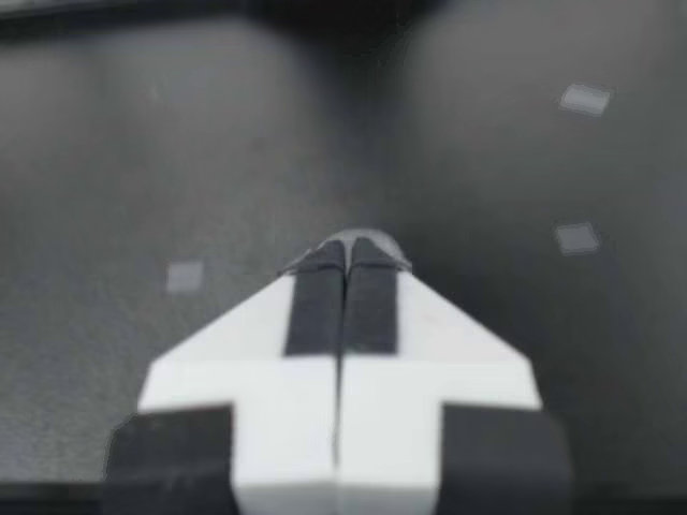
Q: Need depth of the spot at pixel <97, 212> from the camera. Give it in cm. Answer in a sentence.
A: The photo places the spot at pixel <97, 212> at a depth of 43 cm.
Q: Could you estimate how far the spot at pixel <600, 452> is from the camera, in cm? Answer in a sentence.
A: In this image, the depth of the spot at pixel <600, 452> is roughly 29 cm.
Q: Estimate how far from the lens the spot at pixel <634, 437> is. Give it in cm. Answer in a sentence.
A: Relative to the camera, the spot at pixel <634, 437> sits at a depth of 29 cm.
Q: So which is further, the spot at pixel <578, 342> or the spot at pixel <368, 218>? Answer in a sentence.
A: Of the spot at pixel <578, 342> and the spot at pixel <368, 218>, the one with the larger depth is the spot at pixel <368, 218>.
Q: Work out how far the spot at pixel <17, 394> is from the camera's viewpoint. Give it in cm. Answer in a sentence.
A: The estimated depth of the spot at pixel <17, 394> from the camera is 34 cm.
